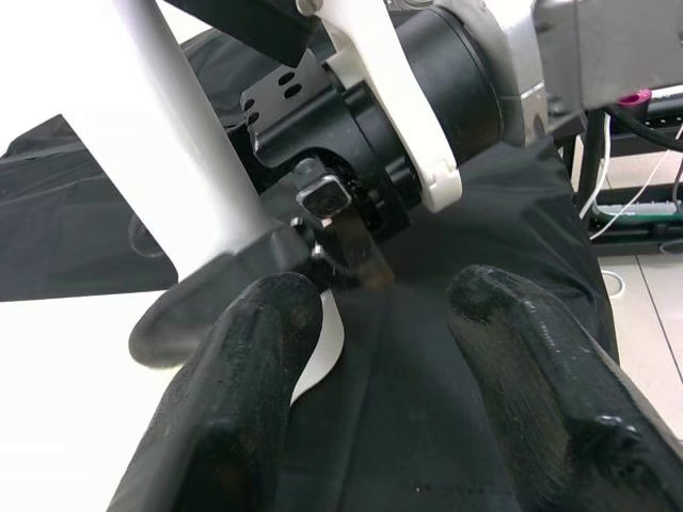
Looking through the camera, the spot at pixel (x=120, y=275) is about 235 mm away.
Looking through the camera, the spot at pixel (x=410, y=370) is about 166 mm away.
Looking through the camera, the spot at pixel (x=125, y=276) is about 232 mm away.
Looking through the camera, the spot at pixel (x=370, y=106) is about 115 mm away.
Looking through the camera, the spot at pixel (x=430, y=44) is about 118 mm away.
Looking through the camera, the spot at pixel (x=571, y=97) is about 117 mm away.
